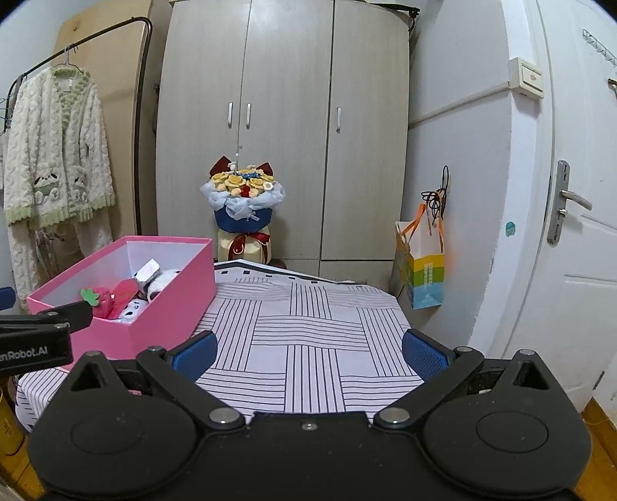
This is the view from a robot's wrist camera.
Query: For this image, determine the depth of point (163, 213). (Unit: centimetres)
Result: 108.9 centimetres
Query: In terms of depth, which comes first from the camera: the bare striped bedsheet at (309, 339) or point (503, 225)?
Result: The bare striped bedsheet at (309, 339)
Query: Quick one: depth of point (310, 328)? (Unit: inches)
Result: 18.3 inches
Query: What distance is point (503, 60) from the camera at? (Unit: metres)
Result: 0.447 metres
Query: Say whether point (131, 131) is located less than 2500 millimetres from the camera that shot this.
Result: Yes
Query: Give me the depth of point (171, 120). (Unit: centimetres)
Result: 95.8 centimetres
